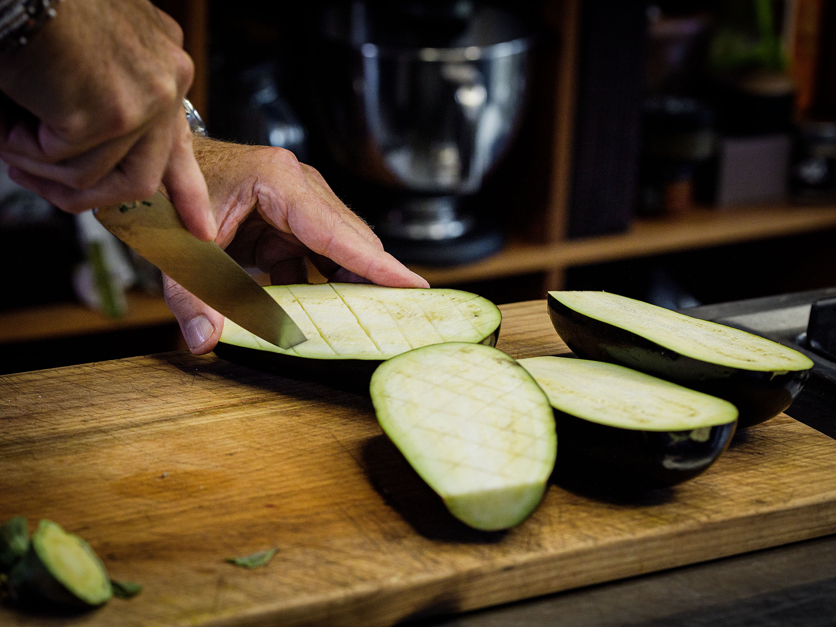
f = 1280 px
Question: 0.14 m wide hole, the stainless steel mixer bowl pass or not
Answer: No.

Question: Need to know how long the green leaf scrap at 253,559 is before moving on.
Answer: Around 0.024 m, longest side.

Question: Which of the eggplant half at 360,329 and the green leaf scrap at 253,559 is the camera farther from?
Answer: The eggplant half is deeper.

